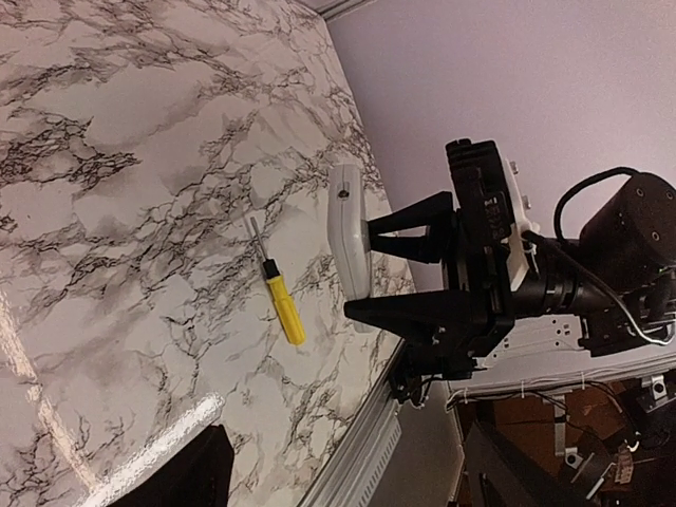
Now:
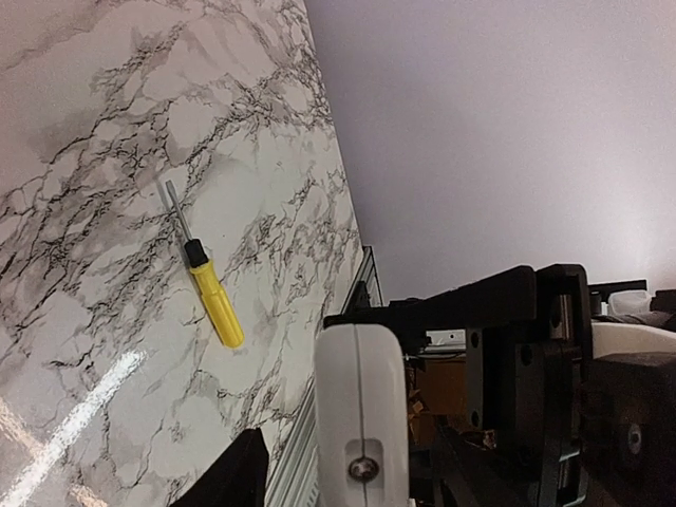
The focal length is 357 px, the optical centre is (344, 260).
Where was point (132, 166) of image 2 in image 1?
[227, 205]
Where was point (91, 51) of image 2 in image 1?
[197, 129]
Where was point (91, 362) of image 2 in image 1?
[192, 325]
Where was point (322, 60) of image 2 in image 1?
[369, 134]
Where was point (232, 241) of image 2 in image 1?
[299, 268]
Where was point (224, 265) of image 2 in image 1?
[292, 285]
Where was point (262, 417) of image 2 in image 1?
[319, 412]
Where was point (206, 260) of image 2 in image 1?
[278, 274]
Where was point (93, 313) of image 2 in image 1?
[198, 293]
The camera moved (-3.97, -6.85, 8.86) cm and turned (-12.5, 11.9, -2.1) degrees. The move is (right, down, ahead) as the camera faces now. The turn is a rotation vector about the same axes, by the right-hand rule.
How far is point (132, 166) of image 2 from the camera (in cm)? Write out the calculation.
In image 1: (227, 205)
Lens distortion: too large to triangulate
Depth ~ 20.6 cm
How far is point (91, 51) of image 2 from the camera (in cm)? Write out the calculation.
In image 1: (197, 129)
Lens distortion: too large to triangulate
Depth ~ 16.3 cm
